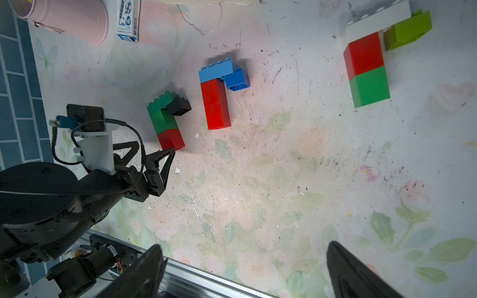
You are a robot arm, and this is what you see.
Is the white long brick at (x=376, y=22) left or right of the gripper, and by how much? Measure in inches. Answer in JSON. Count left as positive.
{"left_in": -6.4}
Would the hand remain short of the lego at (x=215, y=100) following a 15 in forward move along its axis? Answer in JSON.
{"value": false}
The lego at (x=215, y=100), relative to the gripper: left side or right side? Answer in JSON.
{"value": "left"}
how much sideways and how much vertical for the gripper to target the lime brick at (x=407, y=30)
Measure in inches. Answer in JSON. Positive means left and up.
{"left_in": -7.6, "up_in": 4.8}
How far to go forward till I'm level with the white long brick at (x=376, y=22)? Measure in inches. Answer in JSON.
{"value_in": 7.4}
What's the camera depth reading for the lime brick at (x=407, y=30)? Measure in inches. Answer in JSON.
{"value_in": 7.7}
